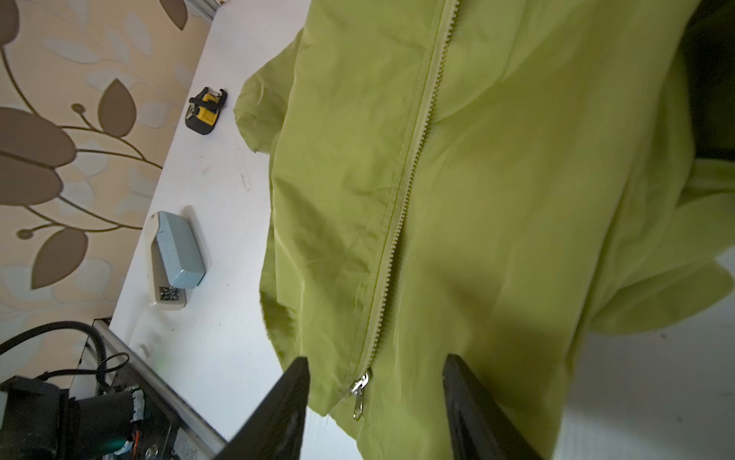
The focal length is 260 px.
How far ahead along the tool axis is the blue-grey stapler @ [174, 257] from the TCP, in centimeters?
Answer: 23.5
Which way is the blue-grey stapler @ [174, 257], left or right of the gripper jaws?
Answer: left
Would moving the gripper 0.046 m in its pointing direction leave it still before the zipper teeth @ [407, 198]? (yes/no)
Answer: Yes
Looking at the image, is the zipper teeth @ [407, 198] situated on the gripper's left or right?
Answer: right
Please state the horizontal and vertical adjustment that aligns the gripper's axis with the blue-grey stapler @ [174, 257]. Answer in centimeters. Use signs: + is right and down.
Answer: -27.2, 10.9
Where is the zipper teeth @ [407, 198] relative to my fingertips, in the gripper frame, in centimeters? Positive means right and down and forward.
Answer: 2.4, -2.0, 10.8
